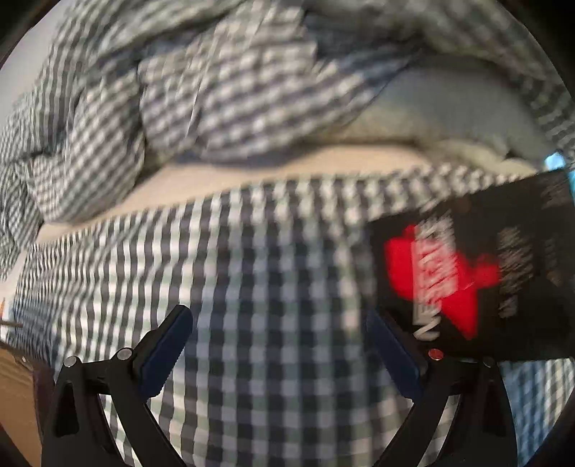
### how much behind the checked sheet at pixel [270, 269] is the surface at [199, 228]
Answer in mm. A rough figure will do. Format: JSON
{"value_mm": 26}

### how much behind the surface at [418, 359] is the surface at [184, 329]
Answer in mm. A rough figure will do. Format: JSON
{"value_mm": 35}

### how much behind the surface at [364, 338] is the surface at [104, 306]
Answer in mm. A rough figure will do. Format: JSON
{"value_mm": 38}

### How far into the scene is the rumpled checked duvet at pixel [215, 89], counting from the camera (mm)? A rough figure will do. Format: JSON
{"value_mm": 137}

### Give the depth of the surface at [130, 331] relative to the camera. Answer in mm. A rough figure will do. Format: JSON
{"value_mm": 137}

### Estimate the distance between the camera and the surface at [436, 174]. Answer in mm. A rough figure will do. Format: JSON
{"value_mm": 138}

